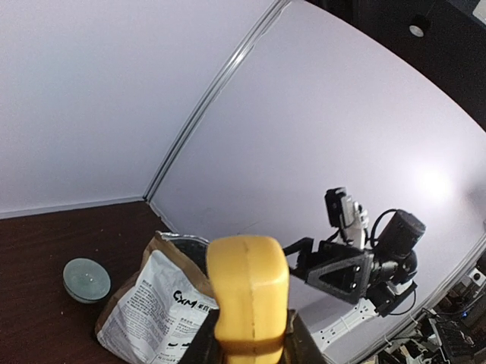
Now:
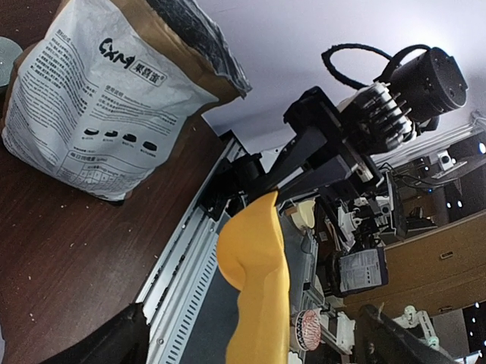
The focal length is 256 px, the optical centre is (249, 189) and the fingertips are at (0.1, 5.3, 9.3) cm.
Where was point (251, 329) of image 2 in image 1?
out of view
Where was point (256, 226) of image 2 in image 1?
out of view
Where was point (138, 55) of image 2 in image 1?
[199, 300]
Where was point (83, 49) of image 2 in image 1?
[162, 294]
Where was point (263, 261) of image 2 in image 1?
out of view
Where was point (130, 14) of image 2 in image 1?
[190, 275]
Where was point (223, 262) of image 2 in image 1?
out of view
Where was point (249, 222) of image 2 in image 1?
out of view
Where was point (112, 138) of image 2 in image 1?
[186, 347]
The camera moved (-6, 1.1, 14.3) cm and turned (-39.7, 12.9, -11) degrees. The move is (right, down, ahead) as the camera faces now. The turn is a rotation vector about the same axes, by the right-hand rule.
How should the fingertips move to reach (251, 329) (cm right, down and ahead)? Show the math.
Match in image 1: out of view, so can't triangulate
Depth ≈ 9.2 cm
Right of the camera ≈ 0.1 cm
Down from the camera ≈ 5.6 cm
From the fingertips = (right, down, depth) - fingertips = (0.1, 5.6, 9.2) - (0.1, 5.3, 9.3) = (0.0, 0.3, -0.1) cm
If I closed now, would that point be between the fingertips? yes
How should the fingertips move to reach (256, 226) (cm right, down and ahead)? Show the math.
Match in image 1: out of view, so can't triangulate
Depth ≈ 14.7 cm
Right of the camera = (x - centre x) × depth / focal length = (256 - 249) × 14.7 / 256 = 0.4 cm
Down from the camera = (y - centre y) × depth / focal length = (226 - 189) × 14.7 / 256 = 2.1 cm
From the fingertips = (right, down, depth) - fingertips = (0.4, 2.1, 14.7) - (0.1, 5.3, 9.3) = (0.3, -3.2, 5.4) cm
If I closed now, would that point be between the fingertips? no
